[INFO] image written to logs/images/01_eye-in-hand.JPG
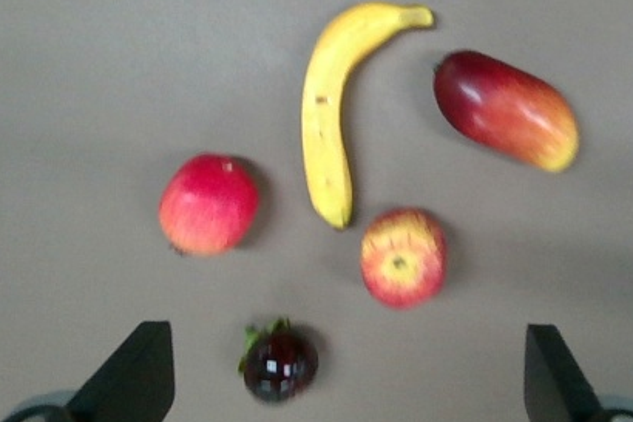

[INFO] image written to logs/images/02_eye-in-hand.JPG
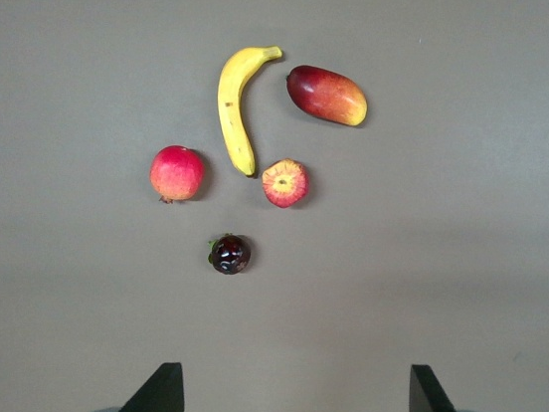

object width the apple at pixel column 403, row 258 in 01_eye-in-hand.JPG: 6.3 cm.
